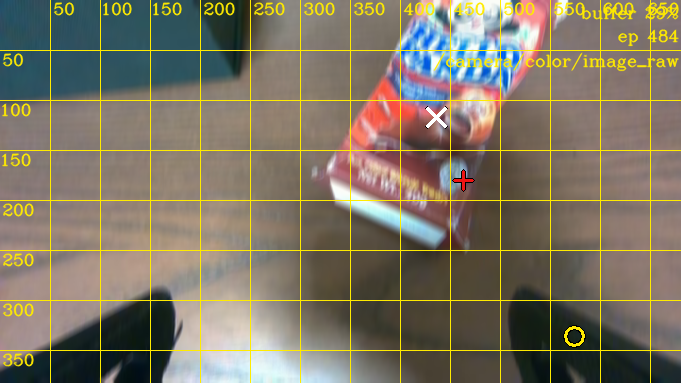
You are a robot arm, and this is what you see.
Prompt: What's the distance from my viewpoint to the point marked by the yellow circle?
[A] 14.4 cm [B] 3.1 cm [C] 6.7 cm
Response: C

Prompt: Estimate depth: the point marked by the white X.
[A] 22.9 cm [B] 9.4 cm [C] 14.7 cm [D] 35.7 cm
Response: C

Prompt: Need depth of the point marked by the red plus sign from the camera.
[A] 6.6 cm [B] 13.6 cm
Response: B

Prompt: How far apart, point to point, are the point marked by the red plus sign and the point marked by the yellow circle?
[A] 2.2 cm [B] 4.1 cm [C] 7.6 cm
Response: C

